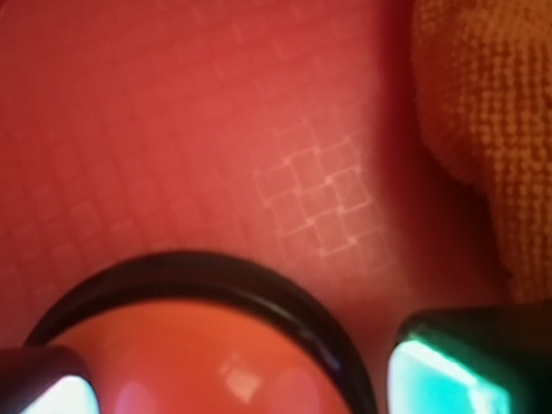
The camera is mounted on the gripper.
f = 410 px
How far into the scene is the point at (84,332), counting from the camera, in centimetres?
Roughly 6.4 cm from the viewpoint.
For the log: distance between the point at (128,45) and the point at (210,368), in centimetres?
Approximately 7.5 cm.
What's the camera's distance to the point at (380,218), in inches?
Maybe 3.8 in.
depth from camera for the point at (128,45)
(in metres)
It's about 0.094 m away.
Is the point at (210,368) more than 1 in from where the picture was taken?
Yep.
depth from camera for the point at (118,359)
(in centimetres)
Approximately 6.4 cm.
